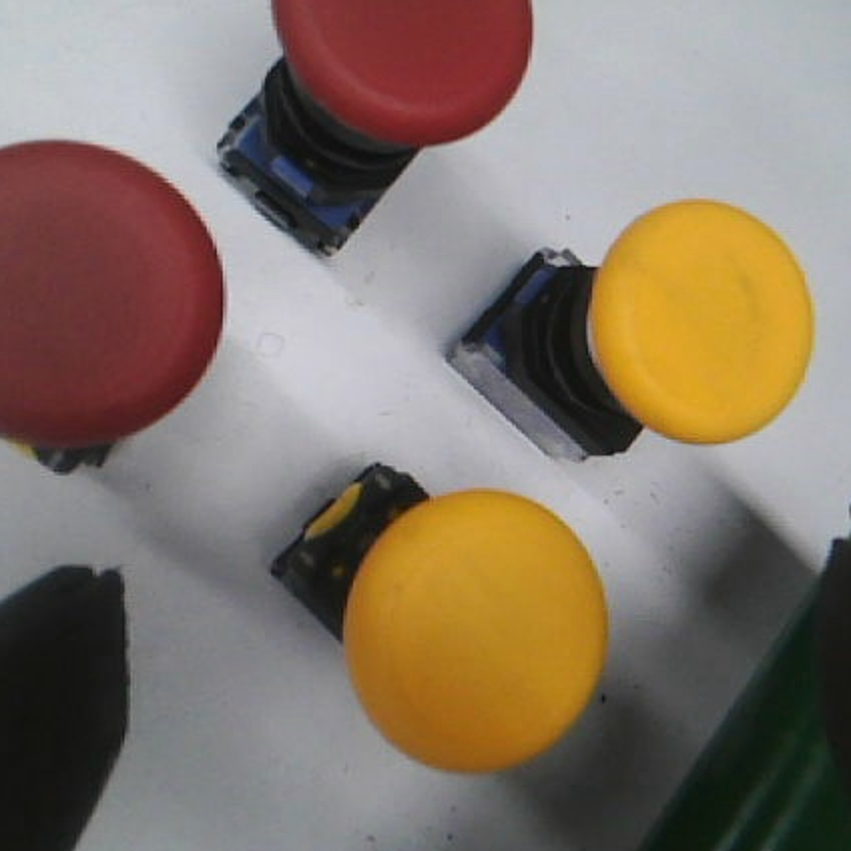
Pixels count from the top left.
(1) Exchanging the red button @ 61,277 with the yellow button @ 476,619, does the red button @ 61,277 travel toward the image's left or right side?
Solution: right
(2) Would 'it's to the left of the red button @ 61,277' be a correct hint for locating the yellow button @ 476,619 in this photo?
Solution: no
